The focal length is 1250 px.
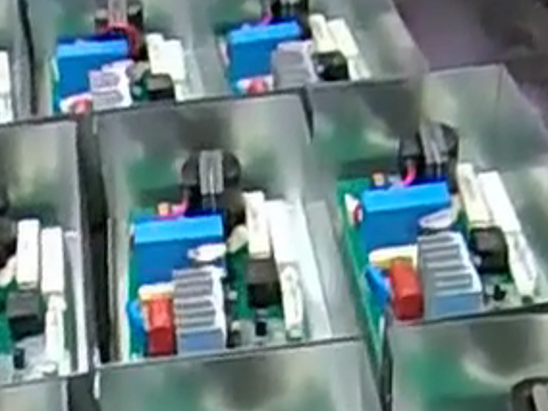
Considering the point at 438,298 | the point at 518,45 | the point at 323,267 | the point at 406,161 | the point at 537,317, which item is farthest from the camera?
the point at 518,45

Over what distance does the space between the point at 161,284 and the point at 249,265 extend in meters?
0.044

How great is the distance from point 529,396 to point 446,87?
21.8 cm

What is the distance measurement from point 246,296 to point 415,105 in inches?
6.25

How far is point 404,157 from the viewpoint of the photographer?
62.1 centimetres

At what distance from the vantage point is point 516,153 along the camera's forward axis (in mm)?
711

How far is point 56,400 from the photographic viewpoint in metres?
0.493

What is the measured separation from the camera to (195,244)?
0.577 m

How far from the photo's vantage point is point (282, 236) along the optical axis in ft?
2.171

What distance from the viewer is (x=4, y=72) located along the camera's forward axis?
77.4 centimetres

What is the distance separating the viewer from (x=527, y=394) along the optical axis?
48.7 cm

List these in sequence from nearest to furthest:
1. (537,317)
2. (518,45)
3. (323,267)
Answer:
(537,317)
(323,267)
(518,45)

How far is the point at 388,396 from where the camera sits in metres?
0.510

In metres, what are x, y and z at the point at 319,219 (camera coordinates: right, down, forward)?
(0.024, 0.007, 0.667)

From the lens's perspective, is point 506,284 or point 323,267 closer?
point 506,284

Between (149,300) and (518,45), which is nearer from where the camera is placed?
(149,300)

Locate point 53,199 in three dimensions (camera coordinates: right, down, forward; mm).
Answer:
(-114, -3, 647)

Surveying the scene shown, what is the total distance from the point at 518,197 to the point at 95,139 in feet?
0.716

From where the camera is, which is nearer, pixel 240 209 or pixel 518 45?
pixel 240 209

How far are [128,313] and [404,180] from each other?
0.482ft

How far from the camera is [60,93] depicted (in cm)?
74.6

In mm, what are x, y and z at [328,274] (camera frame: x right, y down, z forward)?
(30, 38, 692)

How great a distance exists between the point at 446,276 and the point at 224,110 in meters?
0.152
